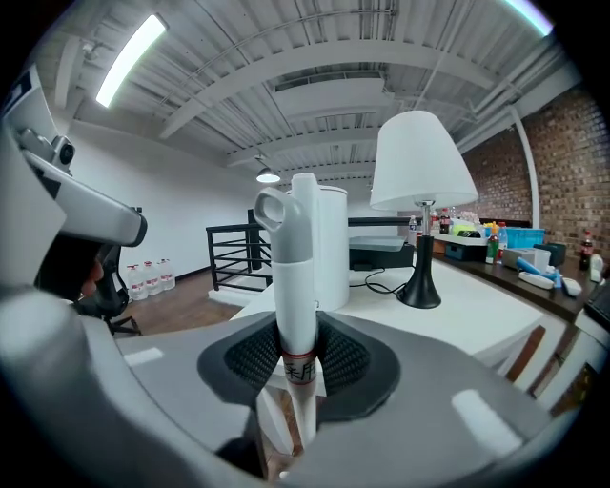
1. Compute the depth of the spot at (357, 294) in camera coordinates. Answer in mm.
306 mm.
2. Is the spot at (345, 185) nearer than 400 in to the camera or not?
Yes.
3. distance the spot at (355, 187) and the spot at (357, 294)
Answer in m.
5.379 m.
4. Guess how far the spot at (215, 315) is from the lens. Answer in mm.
1380 mm.
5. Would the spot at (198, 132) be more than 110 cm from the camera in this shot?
Yes.
